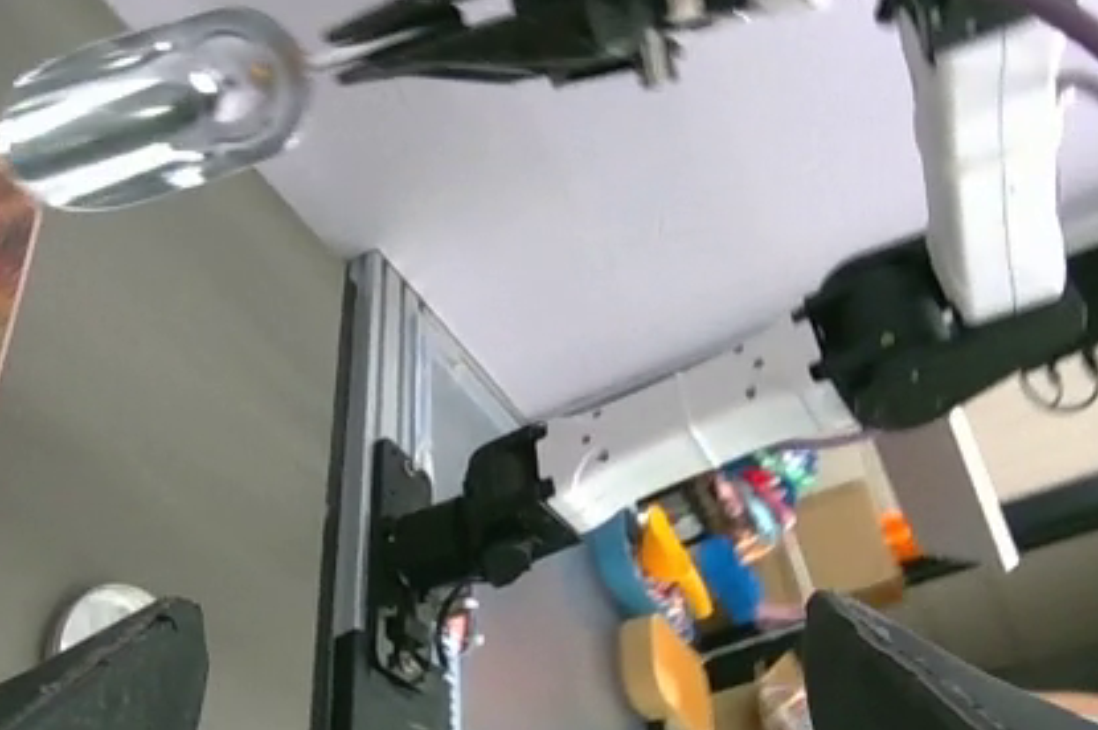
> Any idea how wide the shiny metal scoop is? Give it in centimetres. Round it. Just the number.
6
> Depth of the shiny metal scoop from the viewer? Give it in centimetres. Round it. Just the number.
37
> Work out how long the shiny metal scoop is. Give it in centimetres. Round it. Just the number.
11
